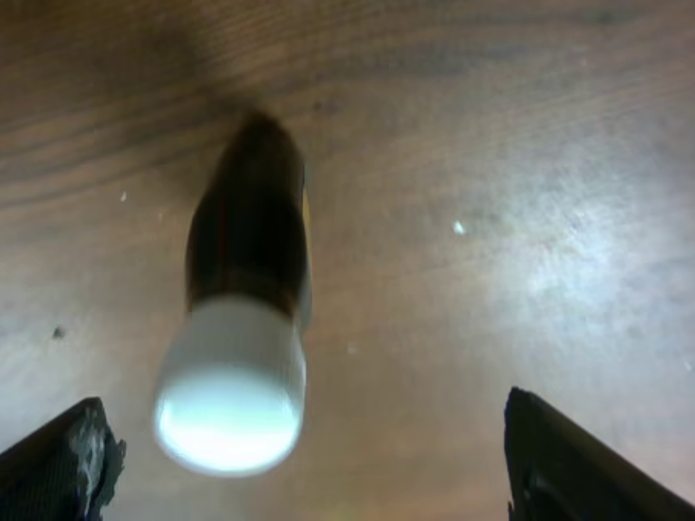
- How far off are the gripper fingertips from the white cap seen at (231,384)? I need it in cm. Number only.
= 1.3
